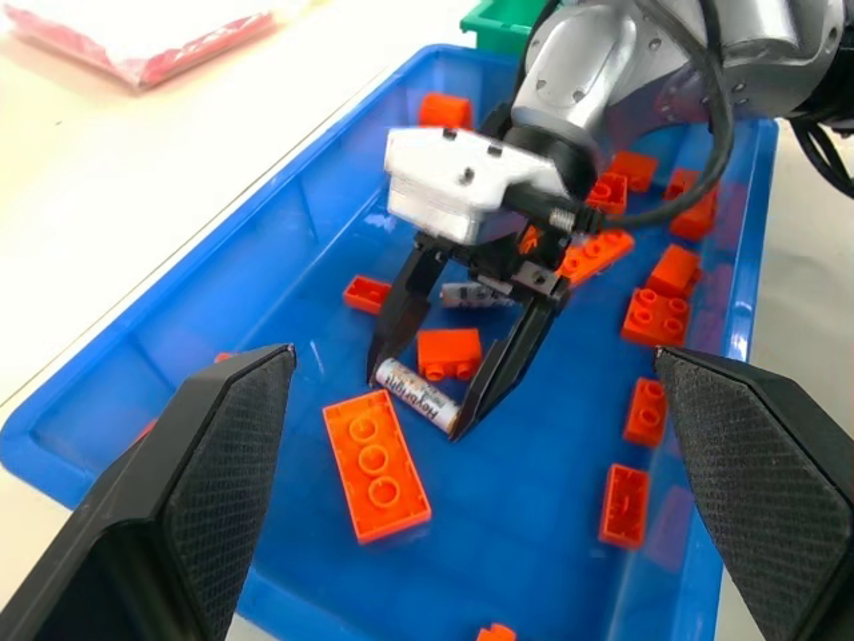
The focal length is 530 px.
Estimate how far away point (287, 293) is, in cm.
28.6
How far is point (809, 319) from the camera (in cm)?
28.2
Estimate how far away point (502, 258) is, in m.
0.215
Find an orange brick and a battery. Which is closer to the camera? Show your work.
Orange brick: pixel (387, 500), depth: about 20.3 cm
Battery: pixel (395, 377), depth: about 23.9 cm
Comparison: 20.3 < 23.9
Closer: orange brick
